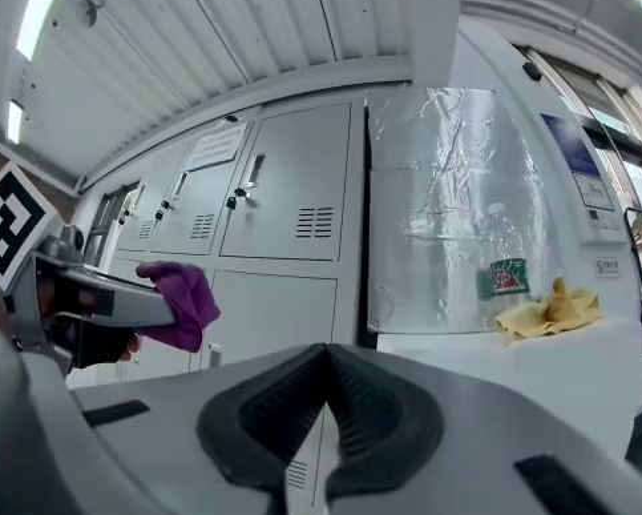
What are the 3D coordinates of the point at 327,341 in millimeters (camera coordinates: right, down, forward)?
(9, 128, 298)

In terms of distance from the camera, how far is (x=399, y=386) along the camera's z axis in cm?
6.8

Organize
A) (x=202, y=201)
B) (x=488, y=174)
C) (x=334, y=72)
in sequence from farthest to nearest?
1. (x=334, y=72)
2. (x=202, y=201)
3. (x=488, y=174)

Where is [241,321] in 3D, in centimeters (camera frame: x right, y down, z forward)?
(-14.3, 11.6, 34.6)

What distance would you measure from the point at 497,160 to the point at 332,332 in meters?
0.519

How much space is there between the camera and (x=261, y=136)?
0.472 m

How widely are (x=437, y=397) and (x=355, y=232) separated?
29.0 cm

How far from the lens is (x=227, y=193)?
1.455 ft

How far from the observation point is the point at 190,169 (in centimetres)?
52.4

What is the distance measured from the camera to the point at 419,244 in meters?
0.350

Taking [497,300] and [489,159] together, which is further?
[489,159]

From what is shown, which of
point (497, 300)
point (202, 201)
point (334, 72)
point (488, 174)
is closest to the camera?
point (497, 300)

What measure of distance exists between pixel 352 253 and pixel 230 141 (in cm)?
49.0

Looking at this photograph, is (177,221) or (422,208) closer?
(422,208)

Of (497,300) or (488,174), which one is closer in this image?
(497,300)

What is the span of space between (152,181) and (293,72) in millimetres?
1231

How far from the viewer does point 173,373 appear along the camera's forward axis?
0.358 metres

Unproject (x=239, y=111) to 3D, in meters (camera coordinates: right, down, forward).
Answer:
(-0.640, -1.108, 1.263)

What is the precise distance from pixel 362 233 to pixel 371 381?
0.293 metres

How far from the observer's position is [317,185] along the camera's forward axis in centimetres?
37.9

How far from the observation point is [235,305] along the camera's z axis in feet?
1.172

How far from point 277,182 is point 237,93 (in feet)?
4.700

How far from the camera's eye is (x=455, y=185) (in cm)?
35.6
